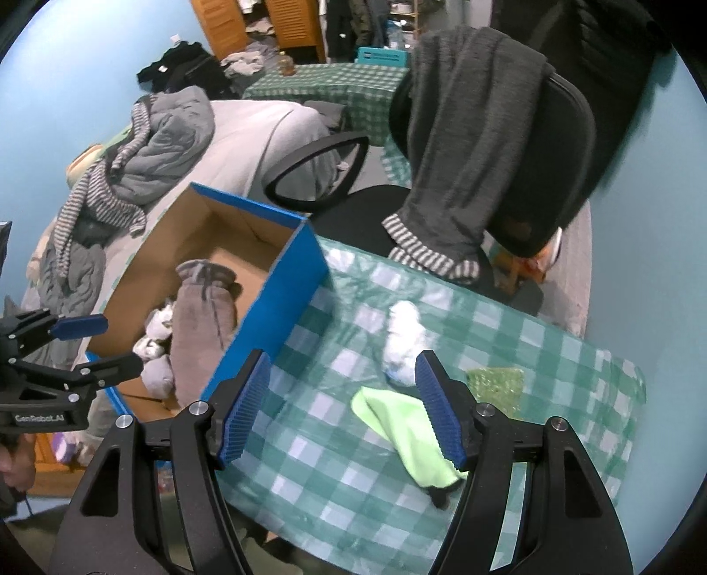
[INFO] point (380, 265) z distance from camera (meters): 0.35
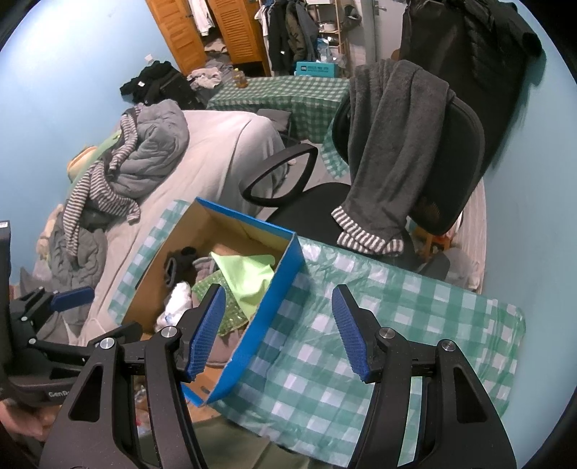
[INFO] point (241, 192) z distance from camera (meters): 0.66
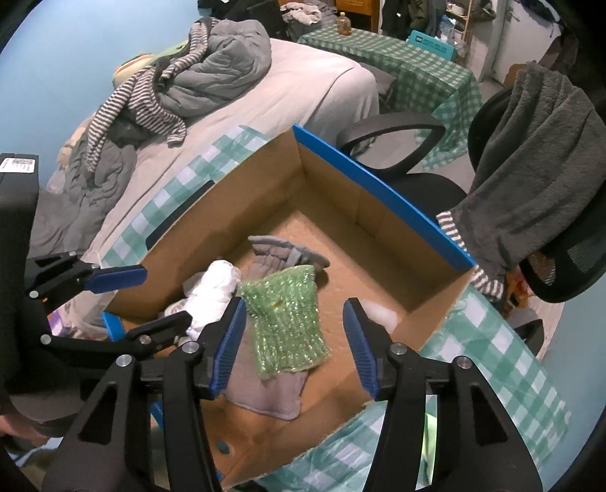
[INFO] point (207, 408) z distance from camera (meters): 0.22
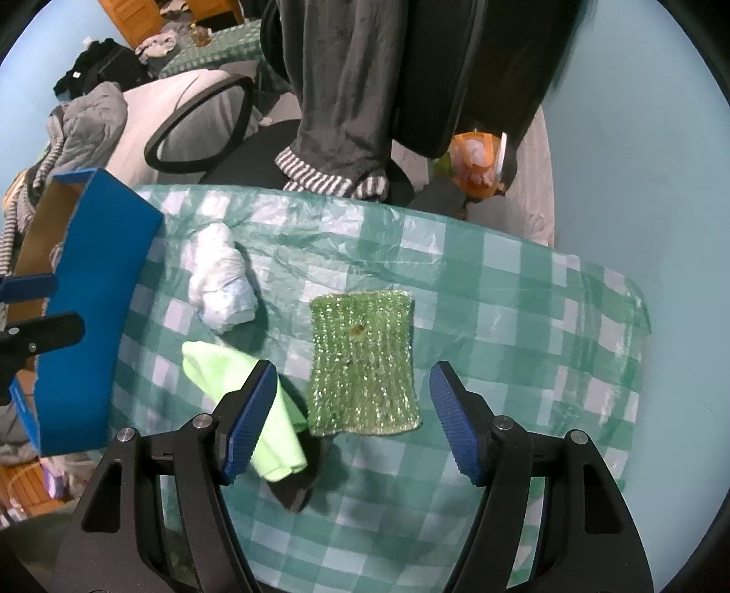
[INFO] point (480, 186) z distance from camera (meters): 0.65
